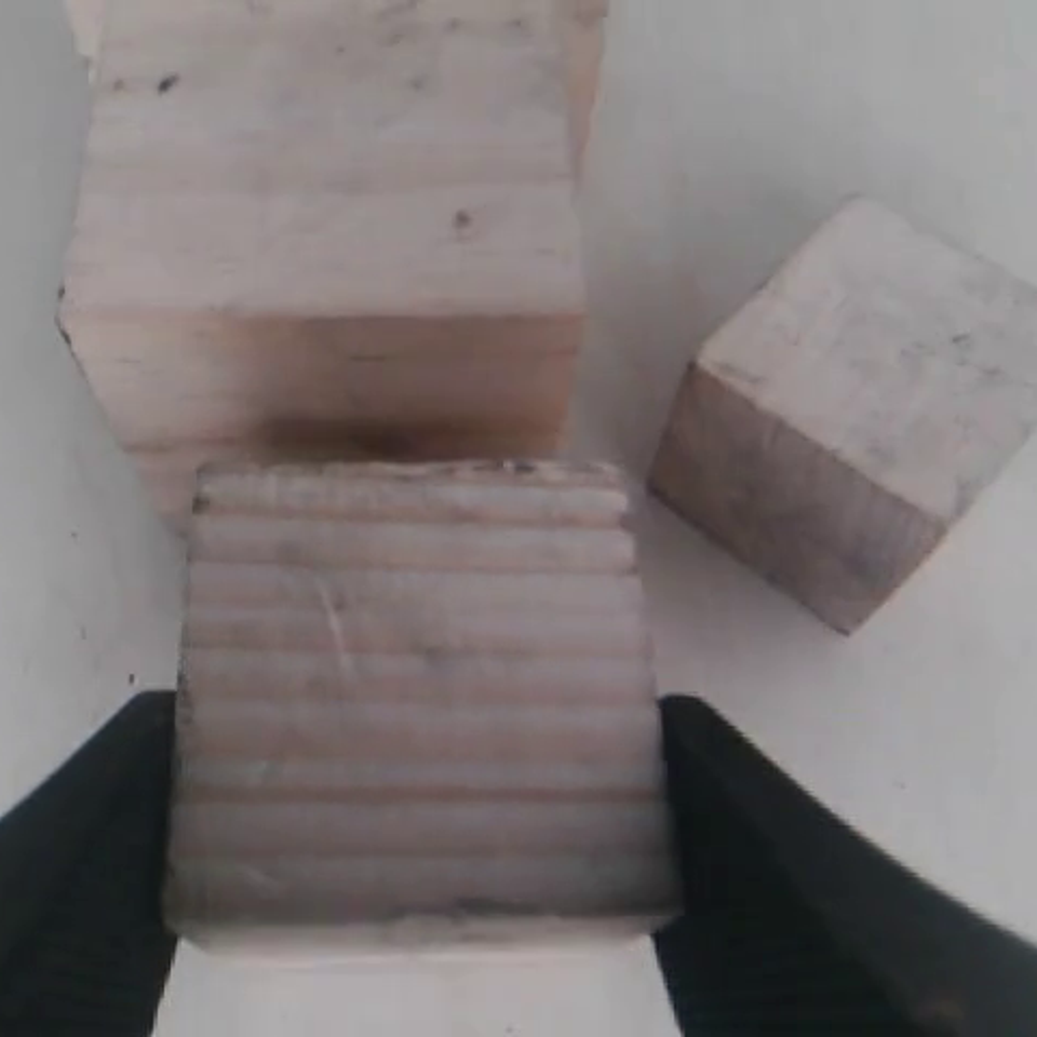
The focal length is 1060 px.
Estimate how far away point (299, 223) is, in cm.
12.4
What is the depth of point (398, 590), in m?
0.101
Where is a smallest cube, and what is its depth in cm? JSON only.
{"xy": [869, 409], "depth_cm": 13.4}
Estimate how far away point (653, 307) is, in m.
0.190
